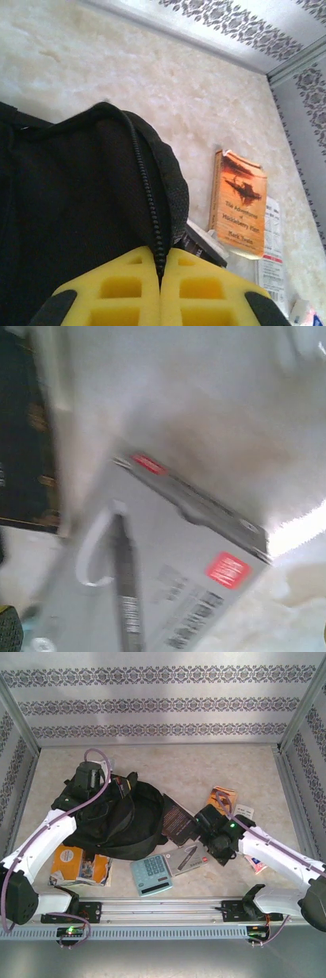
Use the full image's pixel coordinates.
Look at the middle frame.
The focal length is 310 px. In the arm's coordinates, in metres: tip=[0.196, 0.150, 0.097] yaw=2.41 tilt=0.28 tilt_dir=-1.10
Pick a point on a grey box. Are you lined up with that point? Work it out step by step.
Grey box: at (155, 598)
Where the gripper would land: (203, 543)
Gap right in the picture ≈ -0.023 m
Gap up in the picture ≈ -0.034 m
Picture right, in the arm's axes = (cos(yaw), sin(yaw)) = (cos(2.41), sin(2.41)) = (-0.744, 0.668)
Picture up, in the arm's axes = (-sin(yaw), cos(yaw)) = (-0.668, -0.744)
Move = gap right × picture right + gap up × picture up = -0.023 × (-0.744, 0.668) + (-0.034) × (-0.668, -0.744) = (0.040, 0.010) m
Target = tip + move = (0.196, 0.150) + (0.040, 0.010) = (0.236, 0.160) m
Length of the move = √(0.040² + 0.010²) = 0.041 m
Lined up (within 0.02 m)? 0.041 ≥ 0.02, so no
